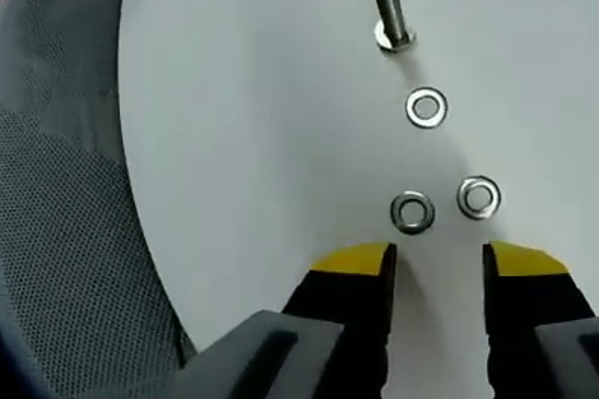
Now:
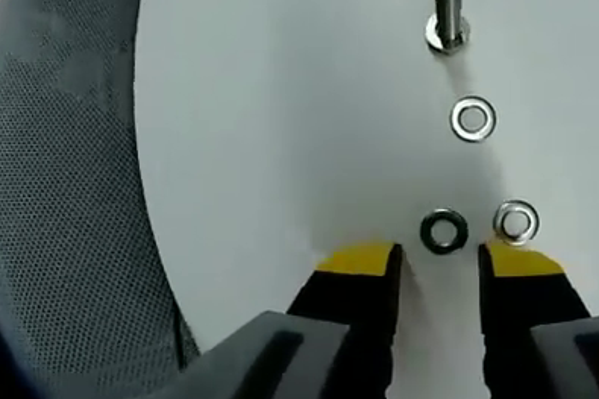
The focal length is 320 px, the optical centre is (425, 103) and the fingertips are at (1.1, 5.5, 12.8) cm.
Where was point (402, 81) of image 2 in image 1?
[360, 81]
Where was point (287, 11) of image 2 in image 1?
[253, 31]
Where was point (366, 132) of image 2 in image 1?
[332, 131]
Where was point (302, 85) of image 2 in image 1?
[273, 96]
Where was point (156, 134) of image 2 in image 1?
[144, 152]
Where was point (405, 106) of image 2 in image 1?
[365, 104]
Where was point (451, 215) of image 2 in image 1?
[418, 197]
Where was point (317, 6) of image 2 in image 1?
[280, 24]
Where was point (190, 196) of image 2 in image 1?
[182, 213]
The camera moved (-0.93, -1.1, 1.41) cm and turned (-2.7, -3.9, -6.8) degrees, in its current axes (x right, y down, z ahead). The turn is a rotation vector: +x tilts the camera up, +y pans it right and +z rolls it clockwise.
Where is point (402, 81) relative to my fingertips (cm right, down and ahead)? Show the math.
In image 1: (360, 81)
Lens distortion: small
Without the rotation = (360, 81) rotated by (2.7, 3.9, 6.8) degrees = (386, 60)
Shift in y = 60 - 81 = -21 px
Pixels from centre = 60 - 103 = -43 px
Depth = (focal length × move down - pixels from centre × move ahead) / shift = (320 × (-1.1) - (-43) × 1.41) / (-21) = (-352 - (-60.63)) / (-21) = -291.37 / (-21) = 13.9 cm
Right of the camera = (x - centre x) × depth / focal length = (402 - 425) × 13.9 / 320 = -1.0 cm
Down from the camera = (y - centre y) × depth / focal length = (81 - 103) × 13.9 / 320 = -1.0 cm
Offset = (right, down, depth) - fingertips = (-1.0, -1.0, 13.9) - (1.1, 5.5, 12.8) = (-2.1, -6.5, 1.1) cm
If I closed now, would that point be between the fingertips? no
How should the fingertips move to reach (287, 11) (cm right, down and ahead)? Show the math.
In image 1: (253, 31)
Lens distortion: too large to triangulate
Depth by eye ≈ 15.5 cm
Right of the camera ≈ -7.4 cm
Down from the camera ≈ -5.0 cm
Offset = (right, down, depth) - fingertips = (-7.4, -5.0, 15.5) - (1.1, 5.5, 12.8) = (-8.5, -10.5, 2.7) cm
If I closed now, would that point be between the fingertips? no
